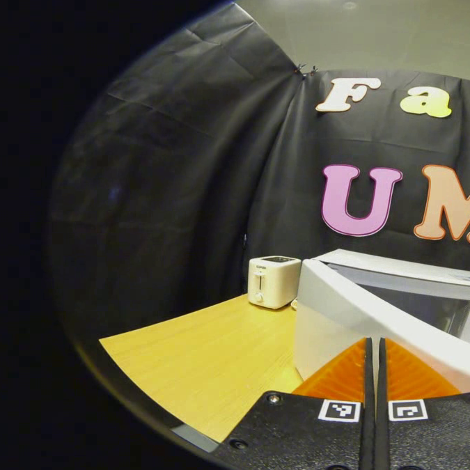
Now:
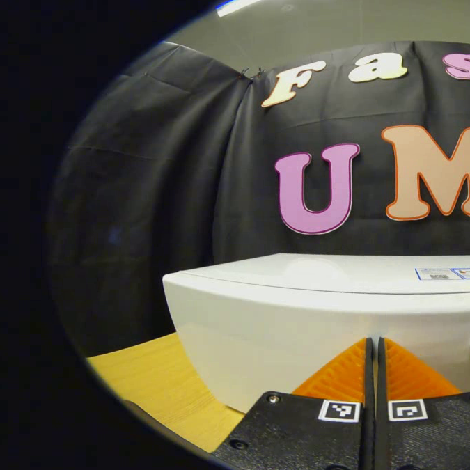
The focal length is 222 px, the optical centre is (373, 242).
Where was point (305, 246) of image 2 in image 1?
[340, 243]
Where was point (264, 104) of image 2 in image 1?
[318, 108]
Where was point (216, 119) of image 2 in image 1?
[271, 110]
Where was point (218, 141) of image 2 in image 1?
[269, 132]
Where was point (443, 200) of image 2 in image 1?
[455, 228]
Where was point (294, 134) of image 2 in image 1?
[346, 147]
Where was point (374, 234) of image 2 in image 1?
[399, 244]
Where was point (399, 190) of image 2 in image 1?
[426, 216]
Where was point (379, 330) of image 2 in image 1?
[449, 296]
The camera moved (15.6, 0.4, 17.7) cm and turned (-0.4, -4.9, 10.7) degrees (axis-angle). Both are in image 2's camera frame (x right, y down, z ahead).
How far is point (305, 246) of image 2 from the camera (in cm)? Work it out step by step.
Same point in image 1: (340, 243)
Lens distortion: small
Corrected for the turn = (340, 243) rotated by (0.4, 4.9, -10.7) degrees = (360, 246)
Shift in x = 360 - 305 = 55 px
Pixels from centre = 360 - 373 = -13 px
Depth = (focal length * move right - pixels from centre * move ahead) / shift = (222 * 15.6 - (-13) * 17.7) / 55 = (3463.2 - (-230.1)) / 55 = 3693.3 / 55 = 67.2 cm
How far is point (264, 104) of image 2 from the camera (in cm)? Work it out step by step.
Same point in image 1: (318, 108)
Lens distortion: too large to triangulate
Estimated depth: about 71.0 cm
